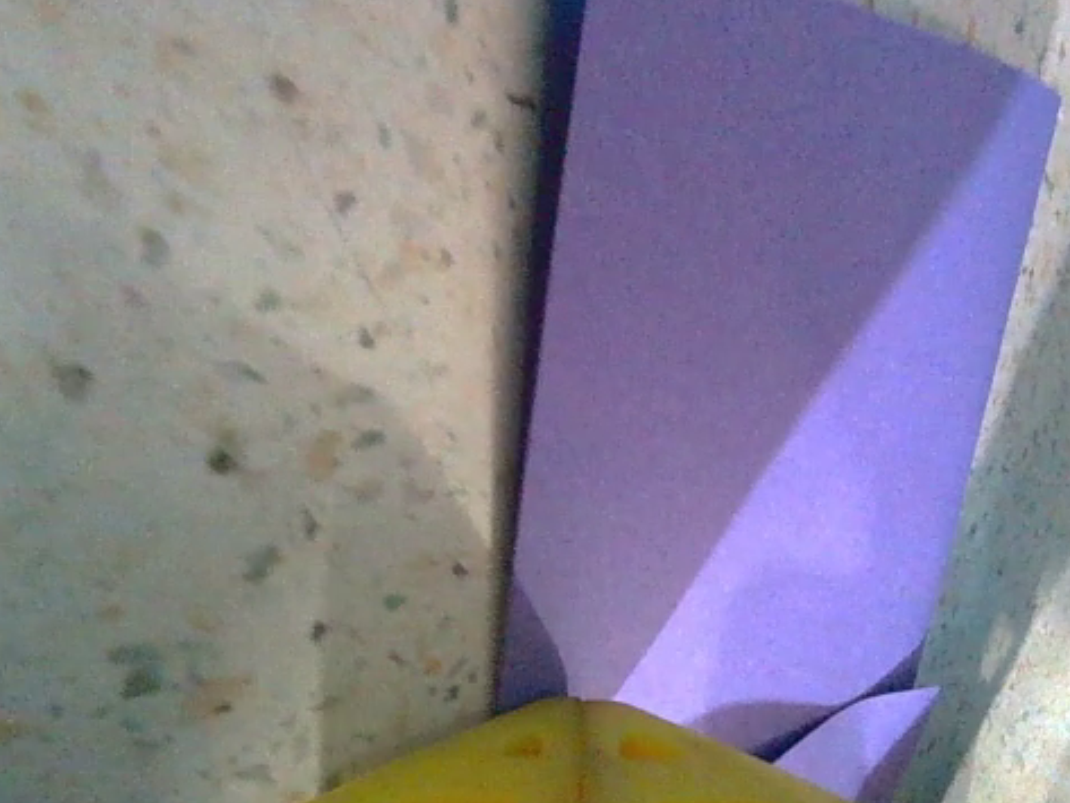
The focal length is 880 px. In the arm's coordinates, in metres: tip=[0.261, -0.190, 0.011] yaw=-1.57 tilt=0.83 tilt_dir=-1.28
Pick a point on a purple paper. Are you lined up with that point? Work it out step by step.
Purple paper: at (801, 175)
Where the gripper would land if lowered straight down: (561, 741)
Gap right in the image ≈ 0.030 m
Gap up in the image ≈ 0.059 m
Image right, in the arm's axes = (cos(yaw), sin(yaw)) = (cos(-1.57), sin(-1.57)) = (0.001, -1.000)
Image up, in the arm's axes = (-sin(yaw), cos(yaw)) = (1.000, 0.001)
Move = gap right × image right + gap up × image up = 0.030 × (0.001, -1.000) + 0.059 × (1.000, 0.001) = (0.059, -0.030) m
Target = tip + move = (0.261, -0.190) + (0.059, -0.030) = (0.320, -0.220) m
Distance to move = √(0.059² + (-0.030)²) = 0.066 m
Lined up (within 0.02 m)? 0.066 ≥ 0.02, so no
